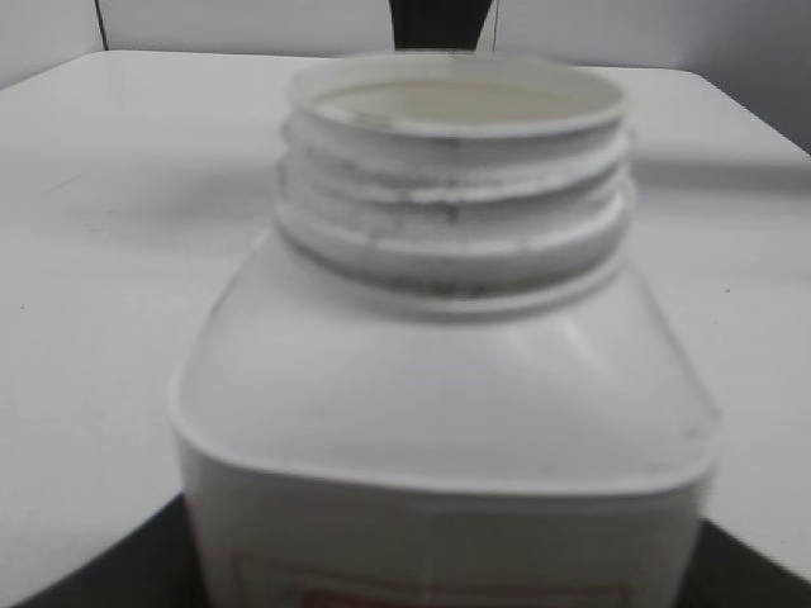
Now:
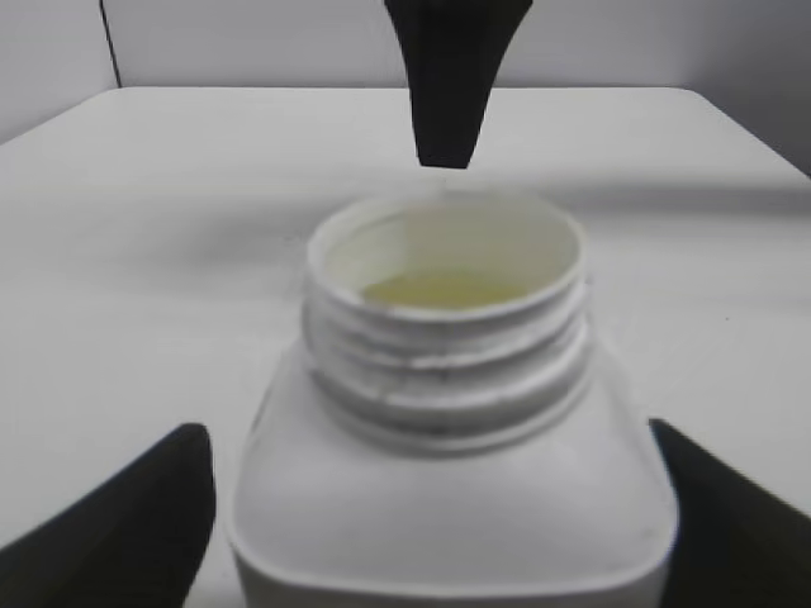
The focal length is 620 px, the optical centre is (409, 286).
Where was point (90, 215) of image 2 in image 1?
[65, 167]
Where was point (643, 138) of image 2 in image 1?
[644, 114]
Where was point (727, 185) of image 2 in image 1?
[731, 160]
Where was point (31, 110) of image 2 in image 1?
[11, 69]
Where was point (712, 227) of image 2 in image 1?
[716, 198]
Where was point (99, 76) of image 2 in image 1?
[85, 38]
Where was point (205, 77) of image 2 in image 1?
[195, 44]
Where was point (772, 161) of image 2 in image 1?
[775, 140]
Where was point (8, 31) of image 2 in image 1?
out of view
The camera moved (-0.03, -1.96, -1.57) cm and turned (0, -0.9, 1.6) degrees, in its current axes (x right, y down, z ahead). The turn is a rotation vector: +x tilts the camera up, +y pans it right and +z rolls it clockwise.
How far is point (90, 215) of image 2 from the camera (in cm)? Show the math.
In image 1: (65, 167)
Lens distortion: small
Without the rotation = (65, 167) rotated by (0, 0.9, -1.6) degrees = (74, 177)
Disparity in y = 177 - 215 = -38 px
Pixels from centre = 177 - 286 = -109 px
Depth = (focal length × move down - pixels from centre × move ahead) / disparity = (620 × (-1.96) - (-109) × (-1.57)) / (-38) = (-1215.2 - 171.13) / (-38) = -1386.33 / (-38) = 36.5 cm
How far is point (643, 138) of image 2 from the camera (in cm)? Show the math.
In image 1: (644, 114)
Lens distortion: small
Without the rotation = (644, 114) rotated by (0, 0.9, -1.6) degrees = (650, 106)
Disparity in y = 106 - 138 = -32 px
Pixels from centre = 106 - 286 = -180 px
Depth = (focal length × move down - pixels from centre × move ahead) / disparity = (620 × (-1.96) - (-180) × (-1.57)) / (-32) = (-1215.2 - 282.6) / (-32) = -1497.8 / (-32) = 46.8 cm
